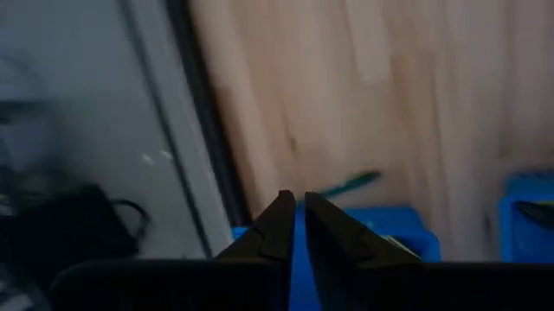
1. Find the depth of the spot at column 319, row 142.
9.4 in
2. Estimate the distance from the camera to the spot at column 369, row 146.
8.7 in
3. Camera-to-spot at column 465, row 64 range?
7.0 in
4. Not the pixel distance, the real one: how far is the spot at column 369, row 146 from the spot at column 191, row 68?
6.7 in
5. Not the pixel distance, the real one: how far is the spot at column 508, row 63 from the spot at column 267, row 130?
7.0 in
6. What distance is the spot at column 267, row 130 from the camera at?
10.1 in
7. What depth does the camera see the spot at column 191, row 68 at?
10.0 in
